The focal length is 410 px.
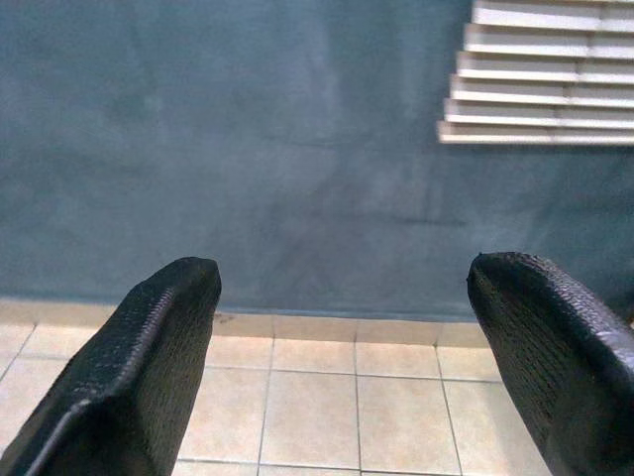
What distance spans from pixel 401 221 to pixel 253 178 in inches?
9.95

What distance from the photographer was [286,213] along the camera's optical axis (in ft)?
2.210

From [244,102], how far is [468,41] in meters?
0.284

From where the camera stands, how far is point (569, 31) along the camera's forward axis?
1.434ft

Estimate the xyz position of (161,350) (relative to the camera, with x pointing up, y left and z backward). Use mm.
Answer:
(-19, 26, -66)

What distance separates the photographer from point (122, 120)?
1.857ft

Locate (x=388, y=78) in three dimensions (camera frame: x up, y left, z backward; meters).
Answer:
(0.200, -0.087, -0.507)

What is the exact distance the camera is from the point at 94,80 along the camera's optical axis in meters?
0.528

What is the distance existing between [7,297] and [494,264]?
3.485 ft

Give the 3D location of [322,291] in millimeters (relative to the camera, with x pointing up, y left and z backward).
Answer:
(-108, -5, -824)

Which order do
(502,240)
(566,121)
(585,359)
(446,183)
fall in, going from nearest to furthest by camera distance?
(585,359)
(566,121)
(446,183)
(502,240)

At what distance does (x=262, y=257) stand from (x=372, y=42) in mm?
422

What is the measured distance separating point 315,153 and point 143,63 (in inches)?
9.91

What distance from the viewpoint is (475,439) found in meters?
0.792

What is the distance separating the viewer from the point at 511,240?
697mm

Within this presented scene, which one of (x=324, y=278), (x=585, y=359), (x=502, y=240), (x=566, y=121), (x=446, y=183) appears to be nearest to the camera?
(x=585, y=359)

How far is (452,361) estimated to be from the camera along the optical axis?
0.894 meters

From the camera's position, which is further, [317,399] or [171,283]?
[317,399]

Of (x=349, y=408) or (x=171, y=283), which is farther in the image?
(x=349, y=408)

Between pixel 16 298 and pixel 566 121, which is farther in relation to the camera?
pixel 16 298

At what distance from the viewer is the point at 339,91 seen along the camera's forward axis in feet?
1.713

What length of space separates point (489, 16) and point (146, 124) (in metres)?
0.455

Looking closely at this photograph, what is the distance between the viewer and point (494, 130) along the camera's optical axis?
0.516 metres
